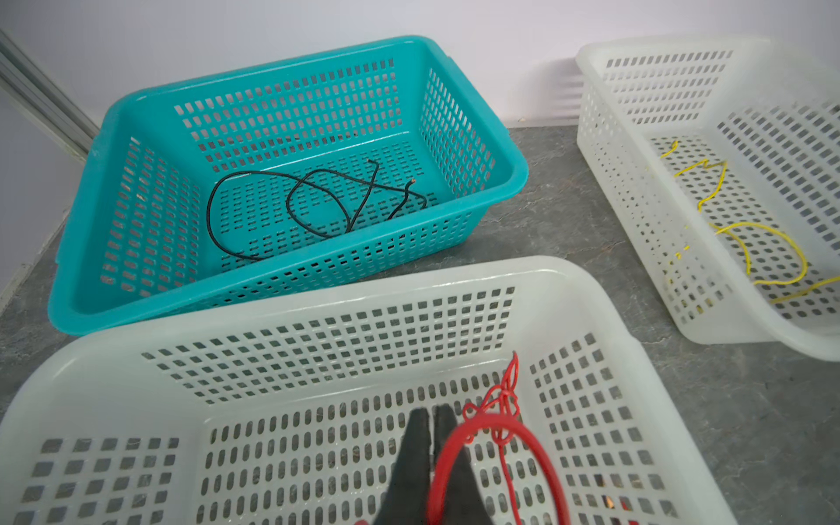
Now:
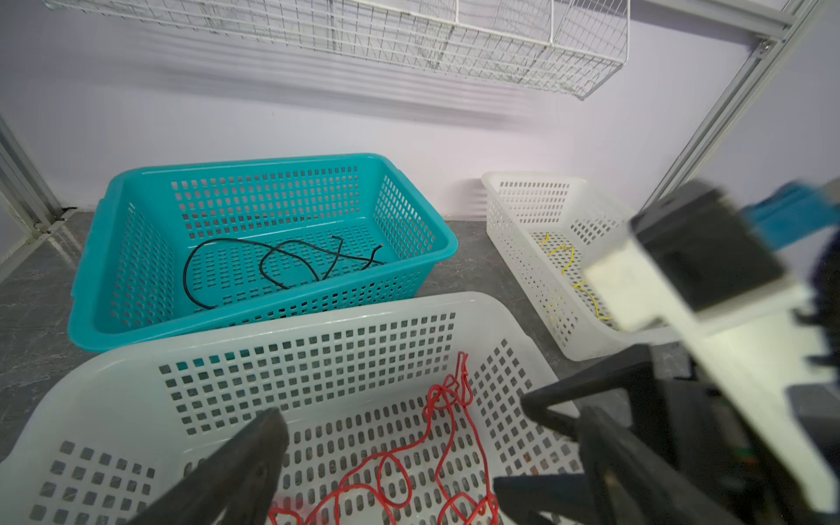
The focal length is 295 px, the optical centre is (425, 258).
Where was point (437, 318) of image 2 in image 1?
[487, 294]
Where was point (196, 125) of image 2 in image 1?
[195, 25]
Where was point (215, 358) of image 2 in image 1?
[201, 344]
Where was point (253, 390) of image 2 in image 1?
[261, 369]
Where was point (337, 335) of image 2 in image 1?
[347, 316]
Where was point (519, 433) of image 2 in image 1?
[600, 468]
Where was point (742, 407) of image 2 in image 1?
out of view
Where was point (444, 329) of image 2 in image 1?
[497, 306]
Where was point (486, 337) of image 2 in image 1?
[561, 323]
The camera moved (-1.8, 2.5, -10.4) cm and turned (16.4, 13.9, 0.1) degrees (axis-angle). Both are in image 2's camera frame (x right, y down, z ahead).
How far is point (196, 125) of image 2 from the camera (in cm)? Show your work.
Match in image 1: (195, 25)
Lens distortion: small, but non-square pixels can throw off triangulation
Depth by eye ≈ 43.8 cm
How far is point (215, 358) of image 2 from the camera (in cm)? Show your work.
Match in image 1: (201, 344)
Lens distortion: small
Without the rotation = (201, 344) rotated by (-16.4, -13.9, -0.1) degrees = (0, 494)
Shift in x = 0 - 215 = -215 px
Pixels from centre = 0 - 425 = -425 px
Depth = (focal length · move right - pixels from centre · move ahead) / shift = (295 · (-1.8) - (-425) · (-10.4)) / (-215) = (-531 - 4420) / (-215) = -4951 / (-215) = 23.0 cm
